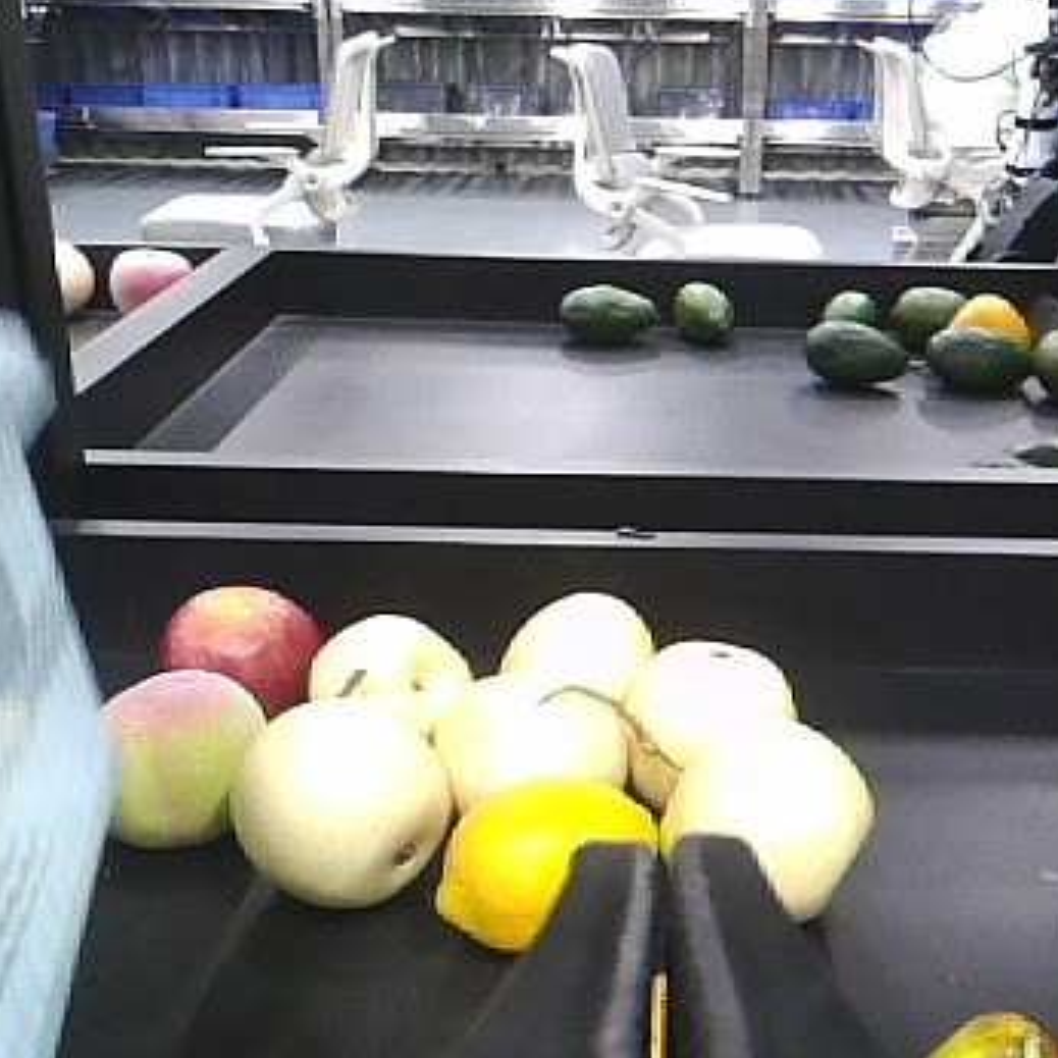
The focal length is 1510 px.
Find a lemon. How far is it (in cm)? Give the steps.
Position in the image: (509, 857)
Edges: (447, 918), (608, 787)
Apparent span = √((608 − 447)² + (918 − 787)²) = 208 px
Real span ≈ 7.9 cm
Depth = focal length × real span / apparent span = 1510 × 7.9 / 208 = 57.4 cm
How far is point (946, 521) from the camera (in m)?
0.913
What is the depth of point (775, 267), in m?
1.547
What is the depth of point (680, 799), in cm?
59.4
